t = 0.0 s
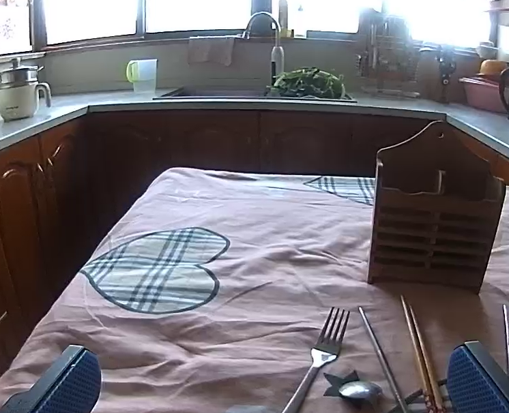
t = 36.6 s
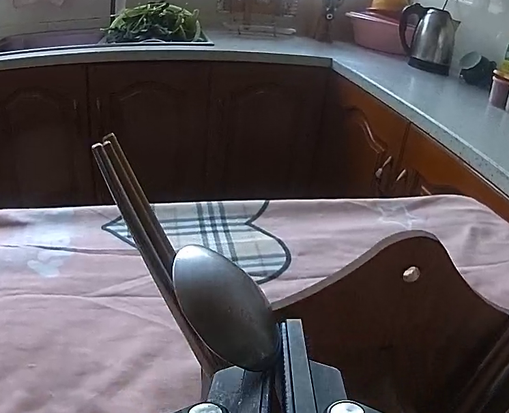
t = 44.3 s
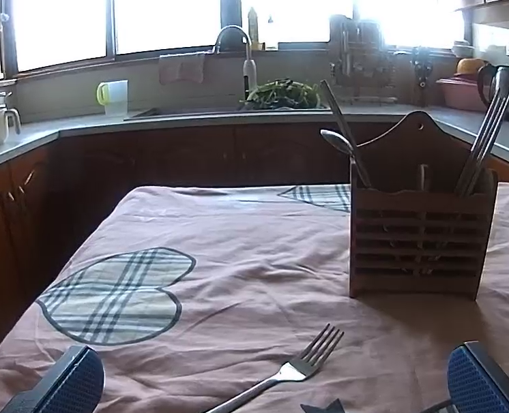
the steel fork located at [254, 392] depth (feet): 1
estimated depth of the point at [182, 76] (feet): 6
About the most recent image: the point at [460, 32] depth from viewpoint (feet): 6
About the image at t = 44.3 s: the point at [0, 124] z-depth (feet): 4
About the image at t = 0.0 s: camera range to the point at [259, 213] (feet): 2
